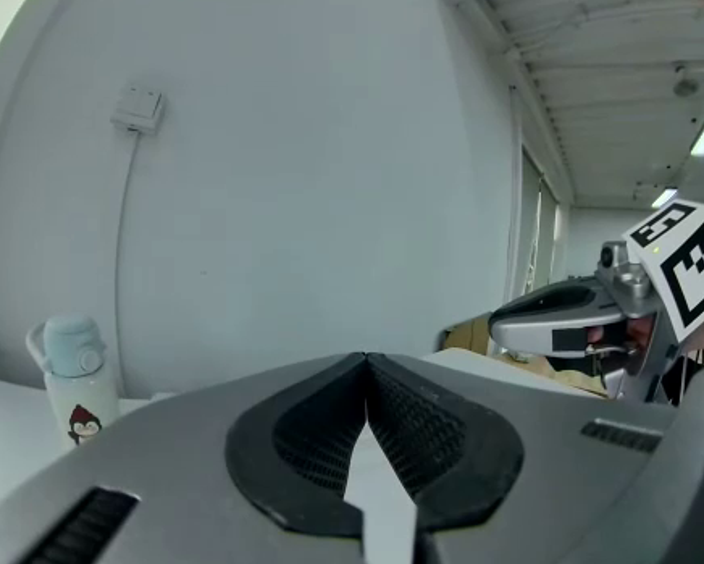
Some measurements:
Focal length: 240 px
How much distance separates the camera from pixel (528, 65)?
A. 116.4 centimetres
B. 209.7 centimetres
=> A.
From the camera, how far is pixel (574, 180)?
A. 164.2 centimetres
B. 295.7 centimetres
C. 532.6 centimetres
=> B.
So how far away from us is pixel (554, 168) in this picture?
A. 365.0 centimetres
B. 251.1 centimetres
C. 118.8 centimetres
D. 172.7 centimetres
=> B.
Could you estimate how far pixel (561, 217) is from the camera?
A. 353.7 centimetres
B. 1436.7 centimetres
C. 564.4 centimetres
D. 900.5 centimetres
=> A.
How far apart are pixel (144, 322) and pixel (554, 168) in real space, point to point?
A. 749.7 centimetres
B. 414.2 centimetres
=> B.
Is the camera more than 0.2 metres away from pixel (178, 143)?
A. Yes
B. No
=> A.
